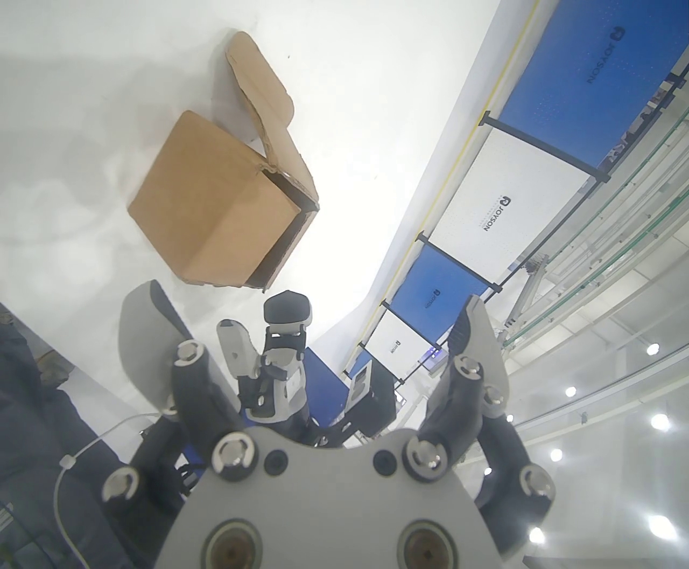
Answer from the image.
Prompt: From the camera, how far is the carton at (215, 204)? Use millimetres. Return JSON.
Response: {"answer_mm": 146}

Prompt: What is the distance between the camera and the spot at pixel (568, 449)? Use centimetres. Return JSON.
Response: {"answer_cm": 421.1}

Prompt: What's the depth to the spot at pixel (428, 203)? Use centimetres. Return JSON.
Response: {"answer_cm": 291.3}

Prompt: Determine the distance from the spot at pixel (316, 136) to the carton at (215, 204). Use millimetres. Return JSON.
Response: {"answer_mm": 162}

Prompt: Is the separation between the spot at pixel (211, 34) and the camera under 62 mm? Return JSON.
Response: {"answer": false}

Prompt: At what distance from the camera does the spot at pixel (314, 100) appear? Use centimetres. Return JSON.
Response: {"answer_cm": 22.9}

